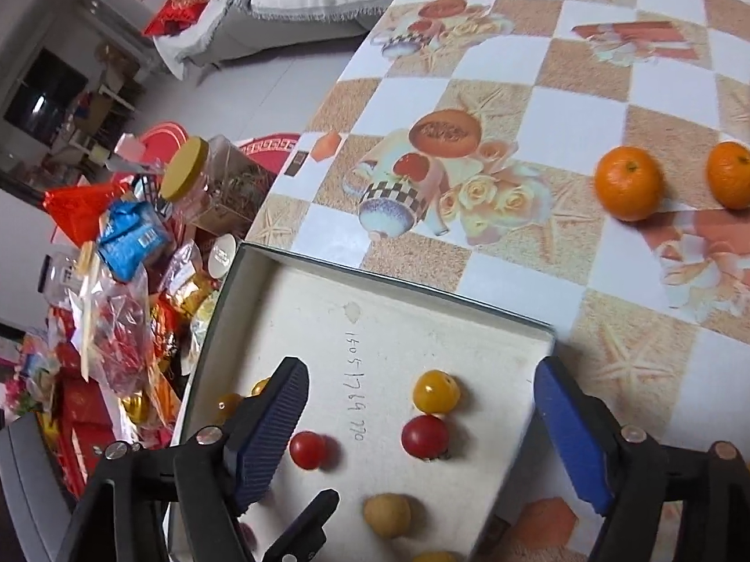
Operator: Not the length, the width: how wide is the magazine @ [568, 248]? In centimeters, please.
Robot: No magazine visible
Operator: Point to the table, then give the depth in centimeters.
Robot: [633, 245], 16.4 cm
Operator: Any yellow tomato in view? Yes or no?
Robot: Yes
